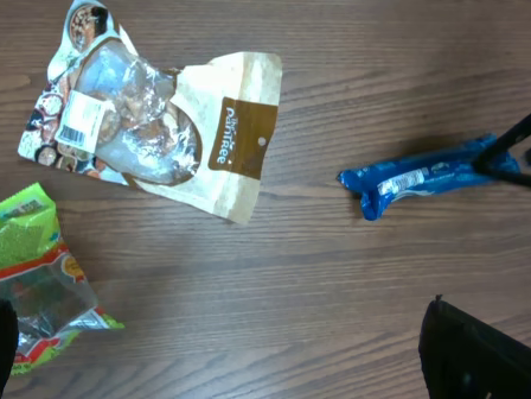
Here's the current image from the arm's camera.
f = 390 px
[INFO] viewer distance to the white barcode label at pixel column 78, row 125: 0.341 metres
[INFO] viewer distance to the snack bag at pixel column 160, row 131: 0.355 metres
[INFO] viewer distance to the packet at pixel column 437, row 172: 0.379 metres
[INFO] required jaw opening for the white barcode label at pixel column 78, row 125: 0.036 metres
